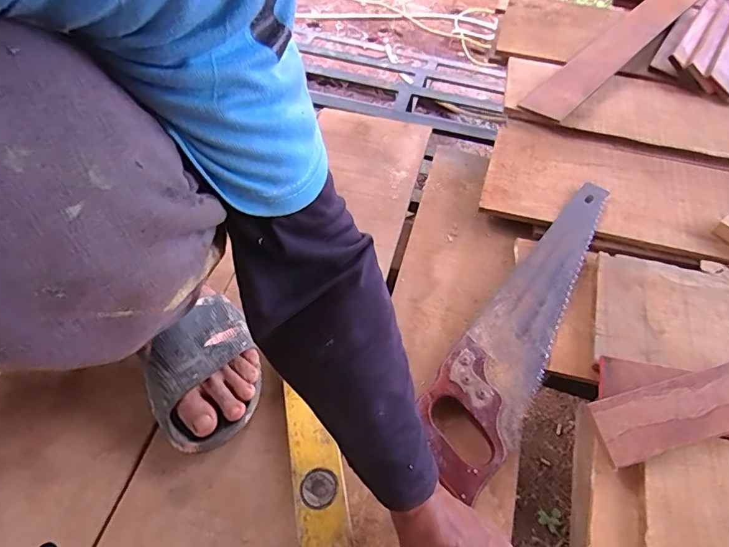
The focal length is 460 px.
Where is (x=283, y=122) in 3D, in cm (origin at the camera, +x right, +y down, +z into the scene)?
(-4.0, -7.5, 23.2)

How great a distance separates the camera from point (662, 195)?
2.127 ft

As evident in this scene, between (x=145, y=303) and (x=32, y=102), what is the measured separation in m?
0.08

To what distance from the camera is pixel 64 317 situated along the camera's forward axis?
0.18m

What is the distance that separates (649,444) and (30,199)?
53.4cm

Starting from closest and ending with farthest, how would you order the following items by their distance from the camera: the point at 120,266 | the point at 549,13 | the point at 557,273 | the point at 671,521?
the point at 120,266 → the point at 671,521 → the point at 557,273 → the point at 549,13

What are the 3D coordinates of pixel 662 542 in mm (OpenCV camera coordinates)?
(278, 251, 410)

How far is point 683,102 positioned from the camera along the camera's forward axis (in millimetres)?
750

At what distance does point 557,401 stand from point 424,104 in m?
1.18

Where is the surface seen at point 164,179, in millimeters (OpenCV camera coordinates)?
(-82, -39, 198)

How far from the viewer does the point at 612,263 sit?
0.59 metres

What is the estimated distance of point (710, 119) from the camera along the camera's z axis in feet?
2.39

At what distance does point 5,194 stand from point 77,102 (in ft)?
0.14

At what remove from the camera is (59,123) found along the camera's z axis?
0.16 meters

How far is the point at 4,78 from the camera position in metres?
0.16

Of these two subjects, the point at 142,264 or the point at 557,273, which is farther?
the point at 557,273

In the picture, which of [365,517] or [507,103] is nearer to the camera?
[365,517]

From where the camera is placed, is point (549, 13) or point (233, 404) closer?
point (233, 404)

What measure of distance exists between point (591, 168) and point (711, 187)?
185mm

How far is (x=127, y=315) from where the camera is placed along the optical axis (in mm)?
194

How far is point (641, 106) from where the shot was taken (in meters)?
0.75

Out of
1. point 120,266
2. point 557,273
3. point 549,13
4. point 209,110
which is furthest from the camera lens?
point 549,13

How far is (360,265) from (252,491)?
0.30 m
